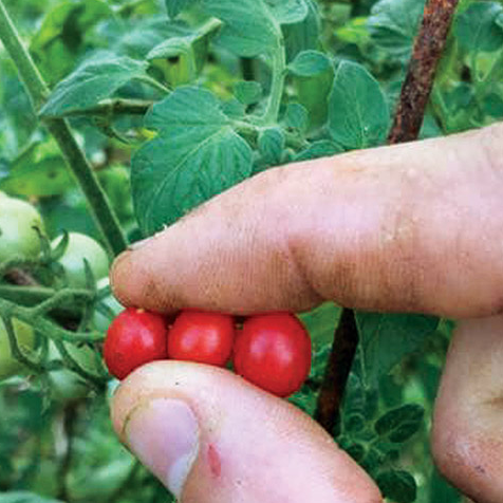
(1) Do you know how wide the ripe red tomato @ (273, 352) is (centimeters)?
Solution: about 1.2 centimeters
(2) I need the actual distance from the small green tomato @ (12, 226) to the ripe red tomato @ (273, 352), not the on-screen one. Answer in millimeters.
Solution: about 74 millimeters
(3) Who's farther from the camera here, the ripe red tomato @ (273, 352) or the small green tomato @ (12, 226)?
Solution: the small green tomato
